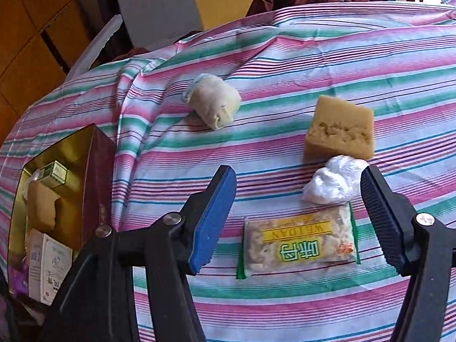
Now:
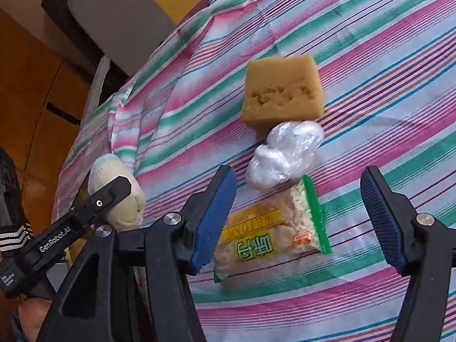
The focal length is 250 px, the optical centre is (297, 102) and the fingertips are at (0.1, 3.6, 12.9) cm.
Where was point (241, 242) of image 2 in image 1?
[286, 244]
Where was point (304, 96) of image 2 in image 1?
[363, 140]
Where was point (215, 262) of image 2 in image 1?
[244, 260]
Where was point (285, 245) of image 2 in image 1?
[330, 252]
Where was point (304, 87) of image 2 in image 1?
[364, 133]
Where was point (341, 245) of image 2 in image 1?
[367, 260]
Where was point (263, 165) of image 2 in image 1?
[328, 184]
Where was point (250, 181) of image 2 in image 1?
[314, 194]
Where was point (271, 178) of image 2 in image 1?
[332, 196]
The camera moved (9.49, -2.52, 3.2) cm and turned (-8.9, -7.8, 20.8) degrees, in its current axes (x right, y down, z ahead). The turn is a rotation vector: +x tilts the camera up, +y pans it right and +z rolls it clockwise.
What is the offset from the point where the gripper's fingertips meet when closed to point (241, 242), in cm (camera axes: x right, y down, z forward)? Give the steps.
Same point in image 1: (286, 244)
Lens distortion: too large to triangulate
Depth ≈ 16.2 cm
Right of the camera ≈ -4.2 cm
Down from the camera ≈ 10.4 cm
Offset = (right, down, depth) − fingertips = (-4.2, 10.4, 16.2) − (0.1, 3.6, 12.9) = (-4.3, 6.8, 3.3) cm
Between the fingers? no
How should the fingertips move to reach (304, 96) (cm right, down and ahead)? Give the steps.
Same point in image 1: (363, 140)
Lens distortion: small
Without the rotation = (363, 140) rotated by (8.9, 7.8, -20.8) degrees = (403, 69)
Shift in x = 403 − 304 = 99 px
Pixels from centre = 403 − 297 = 106 px
Depth = (focal length × move right − pixels from centre × move ahead) / shift = (250 × 9.49 − 106 × 3.2) / 99 = (2372.5 − 339.2) / 99 = 2033.3 / 99 = 20.5 cm
Right of the camera = (x − centre x) × depth / focal length = (304 − 297) × 20.5 / 250 = 0.6 cm
Down from the camera = (y − centre y) × depth / focal length = (96 − 102) × 20.5 / 250 = -0.5 cm
Offset = (right, down, depth) − fingertips = (0.6, -0.5, 20.5) − (0.1, 3.6, 12.9) = (0.5, -4.1, 7.6) cm
Between the fingers? no
